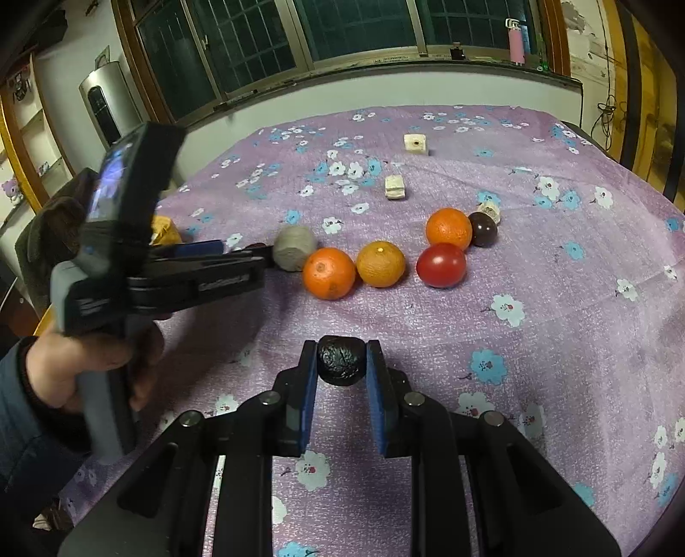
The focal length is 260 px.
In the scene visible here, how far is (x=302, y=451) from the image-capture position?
0.204 feet

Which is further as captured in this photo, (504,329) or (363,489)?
(504,329)

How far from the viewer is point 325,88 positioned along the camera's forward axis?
3.297 ft

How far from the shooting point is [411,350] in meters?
0.14

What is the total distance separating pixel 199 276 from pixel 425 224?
0.17m

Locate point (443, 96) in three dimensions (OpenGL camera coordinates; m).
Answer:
(0.452, 0.806, -0.866)

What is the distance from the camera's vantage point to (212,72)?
3.526 feet

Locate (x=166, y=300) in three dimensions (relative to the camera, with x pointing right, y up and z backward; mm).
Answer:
(-74, -8, -96)

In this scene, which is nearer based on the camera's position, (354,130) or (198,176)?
(354,130)

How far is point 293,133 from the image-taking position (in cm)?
47.5

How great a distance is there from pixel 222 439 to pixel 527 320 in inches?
6.33

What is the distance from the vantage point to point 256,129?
1.26 metres

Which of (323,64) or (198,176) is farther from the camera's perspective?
(323,64)

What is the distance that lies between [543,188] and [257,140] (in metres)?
0.56

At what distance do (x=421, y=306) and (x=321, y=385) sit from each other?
2.95 inches

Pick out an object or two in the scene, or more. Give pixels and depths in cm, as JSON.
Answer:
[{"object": "black wrinkled fruit", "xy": [341, 359], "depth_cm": 10.3}, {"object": "purple cloth", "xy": [535, 364], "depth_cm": 10.8}, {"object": "red tomato", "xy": [441, 265], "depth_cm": 14.7}]

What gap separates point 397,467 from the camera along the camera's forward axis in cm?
9.7

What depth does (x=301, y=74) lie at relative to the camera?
1032 mm
